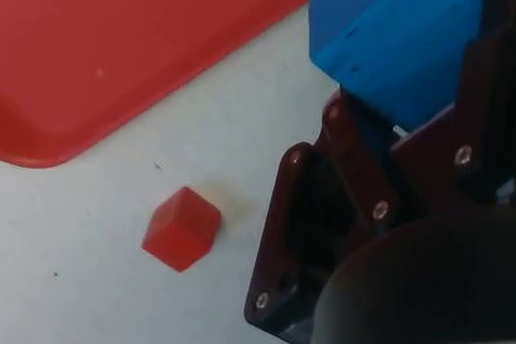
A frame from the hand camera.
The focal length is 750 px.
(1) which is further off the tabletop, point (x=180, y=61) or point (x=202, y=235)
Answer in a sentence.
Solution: Of point (x=180, y=61) and point (x=202, y=235), point (x=202, y=235) is higher.
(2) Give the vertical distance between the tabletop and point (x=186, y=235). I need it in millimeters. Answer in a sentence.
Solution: Point (x=186, y=235) is 30 millimetres above the tabletop.
